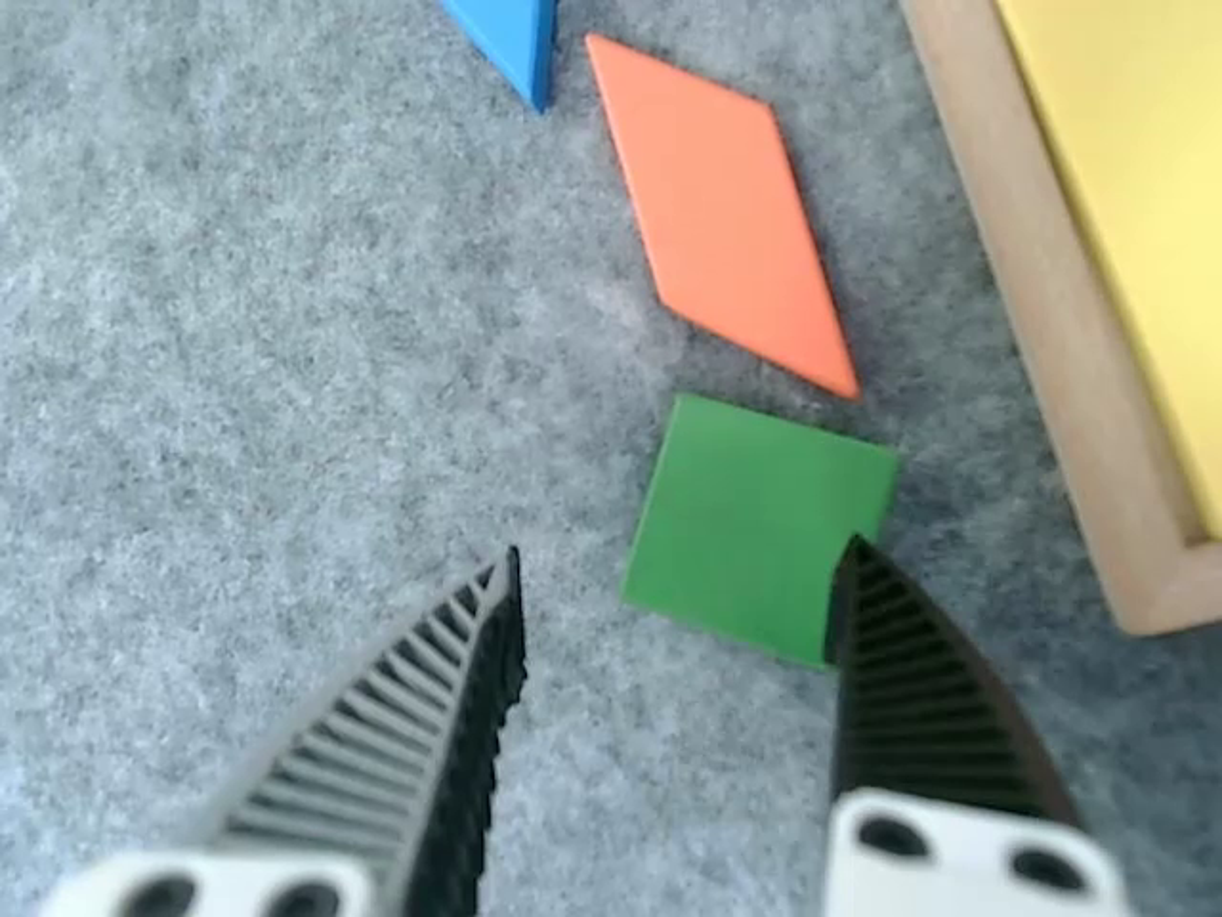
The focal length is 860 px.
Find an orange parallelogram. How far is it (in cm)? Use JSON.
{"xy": [724, 213], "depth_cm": 13.7}
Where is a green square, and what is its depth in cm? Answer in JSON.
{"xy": [758, 530], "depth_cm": 13.4}
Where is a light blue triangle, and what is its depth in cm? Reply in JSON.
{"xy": [506, 29], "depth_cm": 14.9}
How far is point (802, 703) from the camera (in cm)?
14.1
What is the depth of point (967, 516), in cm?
13.5
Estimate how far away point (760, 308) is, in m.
0.135
